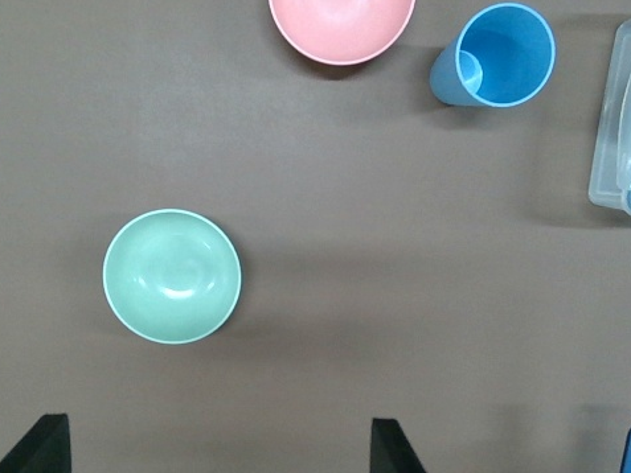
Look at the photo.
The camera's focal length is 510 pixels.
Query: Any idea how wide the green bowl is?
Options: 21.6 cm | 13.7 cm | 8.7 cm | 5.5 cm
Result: 13.7 cm
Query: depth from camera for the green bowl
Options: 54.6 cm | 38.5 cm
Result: 54.6 cm
